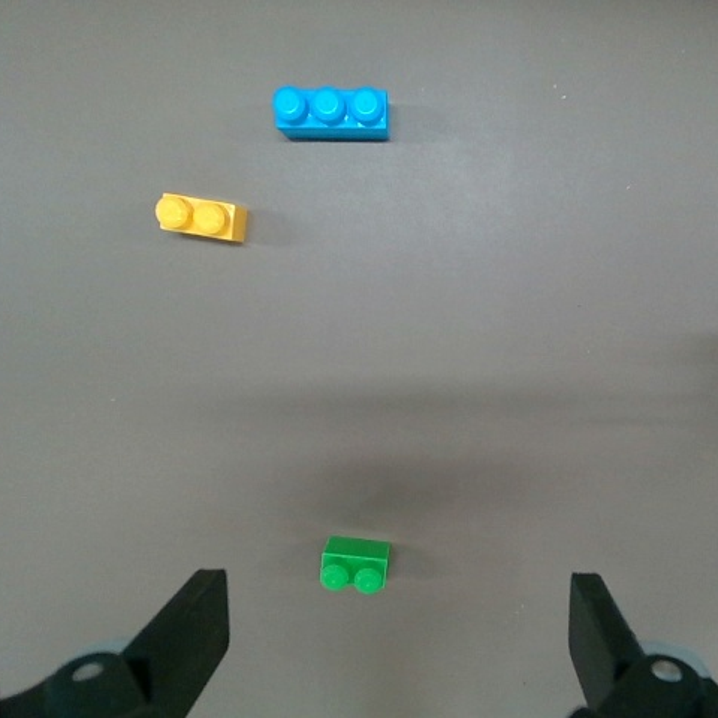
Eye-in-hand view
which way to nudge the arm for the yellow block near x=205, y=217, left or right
Left, as far as I can tell.
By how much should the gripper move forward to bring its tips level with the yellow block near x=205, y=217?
About 13.2 inches along the axis.
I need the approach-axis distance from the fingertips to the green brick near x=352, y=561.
15.0 inches from the fingertips.
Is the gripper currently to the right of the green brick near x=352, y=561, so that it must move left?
yes
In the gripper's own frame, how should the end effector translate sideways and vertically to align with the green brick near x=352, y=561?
It's 2.9 inches left and 6.4 inches down.
